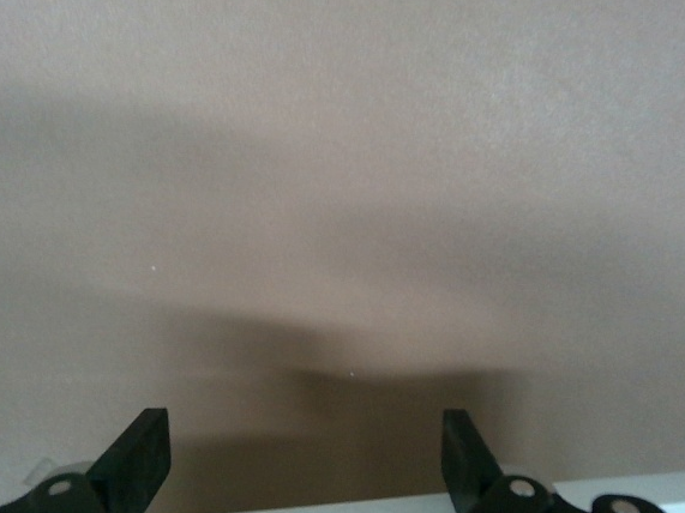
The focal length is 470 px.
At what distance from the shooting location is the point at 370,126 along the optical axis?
0.18m

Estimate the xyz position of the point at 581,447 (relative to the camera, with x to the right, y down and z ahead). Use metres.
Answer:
(0.118, 0.094, 0.228)

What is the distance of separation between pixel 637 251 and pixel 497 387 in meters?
0.09

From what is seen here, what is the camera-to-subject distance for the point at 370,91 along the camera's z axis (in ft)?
0.57

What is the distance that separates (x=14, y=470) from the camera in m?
0.21

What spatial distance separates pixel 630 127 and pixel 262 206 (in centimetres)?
14.9

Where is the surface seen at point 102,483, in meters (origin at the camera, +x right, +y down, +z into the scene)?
(-0.059, 0.056, 0.112)

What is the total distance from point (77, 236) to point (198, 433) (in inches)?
4.04

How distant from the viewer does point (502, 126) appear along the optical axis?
0.18m

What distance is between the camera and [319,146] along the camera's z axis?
180 millimetres

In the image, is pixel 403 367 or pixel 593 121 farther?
pixel 403 367

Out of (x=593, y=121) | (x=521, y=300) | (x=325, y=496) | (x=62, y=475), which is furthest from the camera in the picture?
(x=325, y=496)

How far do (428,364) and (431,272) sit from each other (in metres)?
0.04

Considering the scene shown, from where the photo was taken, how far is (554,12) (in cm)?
17.1

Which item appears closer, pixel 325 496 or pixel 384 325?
pixel 384 325

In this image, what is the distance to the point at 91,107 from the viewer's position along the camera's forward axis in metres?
0.17

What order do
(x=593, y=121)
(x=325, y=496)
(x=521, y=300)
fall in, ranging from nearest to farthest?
(x=593, y=121), (x=521, y=300), (x=325, y=496)

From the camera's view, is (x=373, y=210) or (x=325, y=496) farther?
(x=325, y=496)

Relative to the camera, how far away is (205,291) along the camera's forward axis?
0.635ft

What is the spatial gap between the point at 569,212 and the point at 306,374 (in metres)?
0.13

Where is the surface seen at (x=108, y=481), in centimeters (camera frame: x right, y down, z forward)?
(-5.8, 5.6, 11.3)

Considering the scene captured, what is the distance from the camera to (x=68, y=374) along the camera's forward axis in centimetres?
20.1

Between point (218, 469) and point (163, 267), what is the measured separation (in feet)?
0.34
